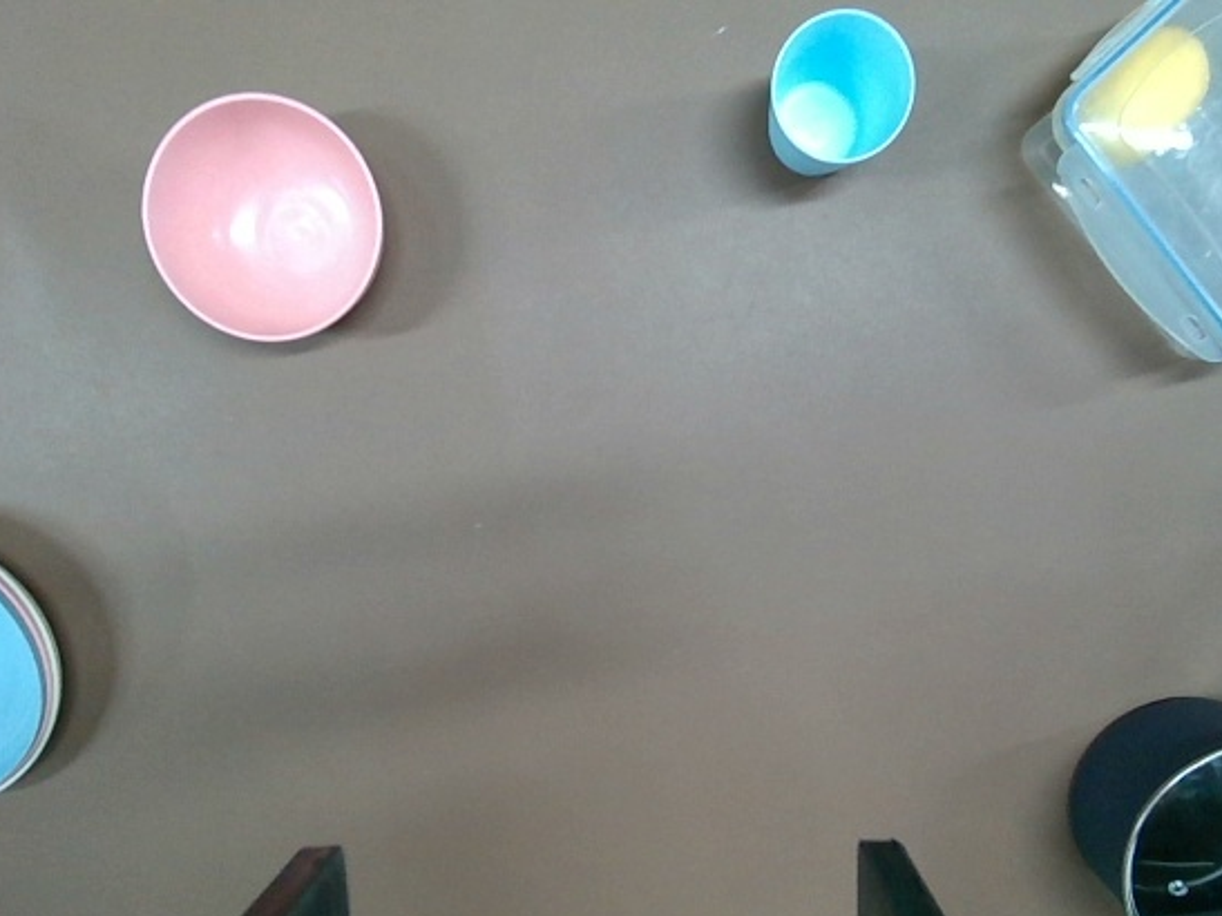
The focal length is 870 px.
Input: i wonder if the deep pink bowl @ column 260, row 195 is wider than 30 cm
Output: no
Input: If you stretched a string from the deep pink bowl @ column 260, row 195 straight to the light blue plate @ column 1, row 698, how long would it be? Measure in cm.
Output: approximately 38.3 cm
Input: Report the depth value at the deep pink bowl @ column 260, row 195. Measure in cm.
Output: approximately 52.3 cm
